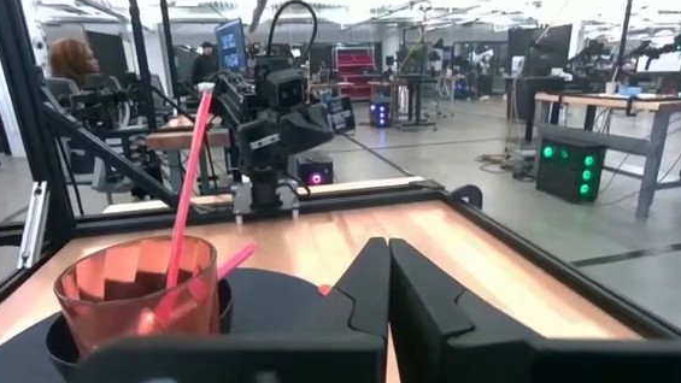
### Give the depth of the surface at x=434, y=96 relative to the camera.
Around 438 centimetres.

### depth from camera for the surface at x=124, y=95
Around 172 centimetres.

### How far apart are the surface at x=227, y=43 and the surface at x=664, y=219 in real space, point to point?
Around 280 centimetres.

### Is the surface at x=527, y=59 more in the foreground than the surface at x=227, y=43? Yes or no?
No.

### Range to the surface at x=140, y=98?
Around 181 centimetres.

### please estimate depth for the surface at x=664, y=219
Around 219 centimetres.

